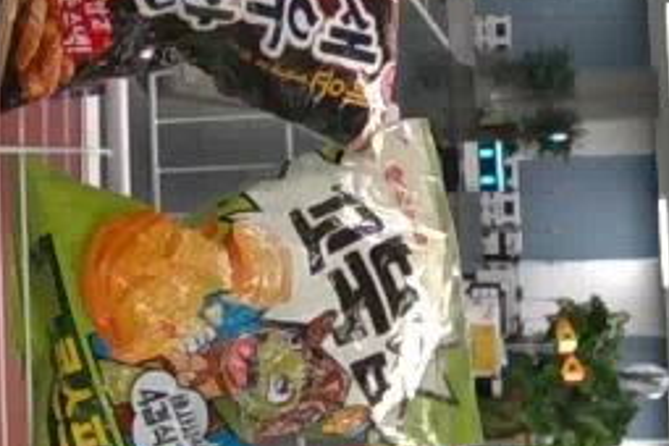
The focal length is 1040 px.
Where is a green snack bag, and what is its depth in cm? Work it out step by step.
Pixel: (300, 310)
Edges: (33, 339), (460, 285)
Span in pixels = √((460 - 33)² + (339 - 285)²) = 430 px
True span ≈ 21.1 cm
Distance = focal length × true span / span in pixels = 1040 × 21.1 / 430 = 51.0 cm
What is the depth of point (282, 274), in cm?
47.9
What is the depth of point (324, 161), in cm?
52.8
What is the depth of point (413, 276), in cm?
51.0
